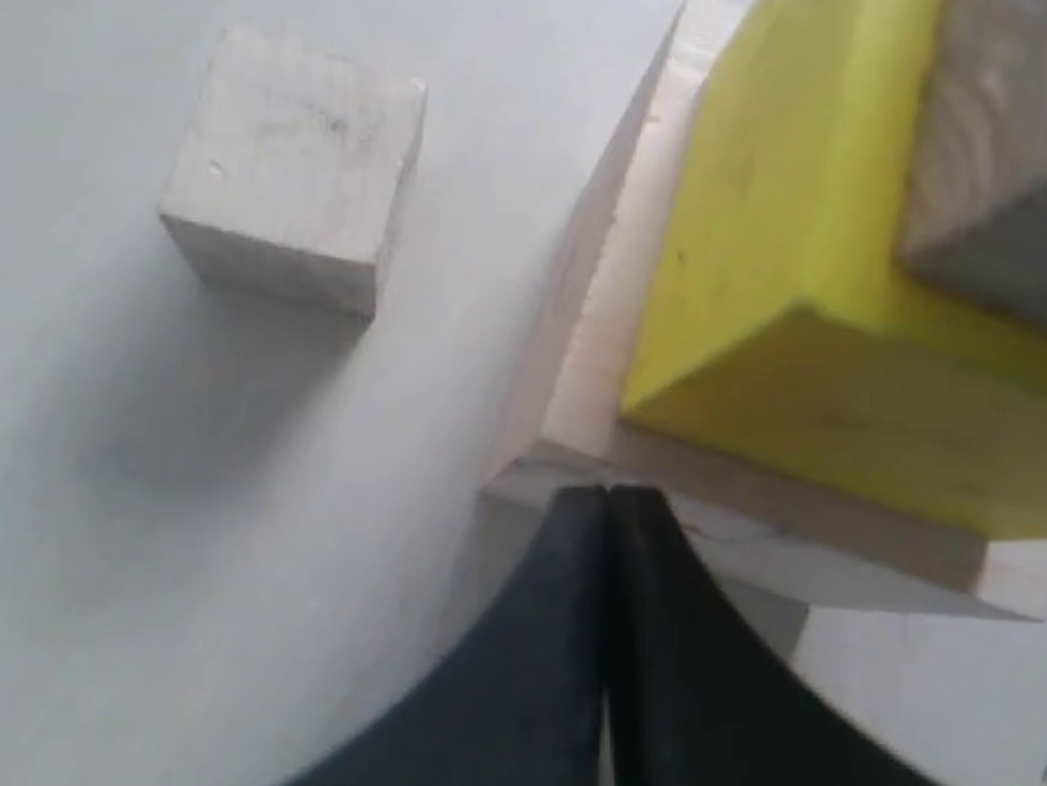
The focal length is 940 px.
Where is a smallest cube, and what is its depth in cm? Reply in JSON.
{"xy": [290, 182], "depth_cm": 17.1}
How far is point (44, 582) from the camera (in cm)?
17.8
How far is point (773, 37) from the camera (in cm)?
11.0
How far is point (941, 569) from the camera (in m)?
0.137
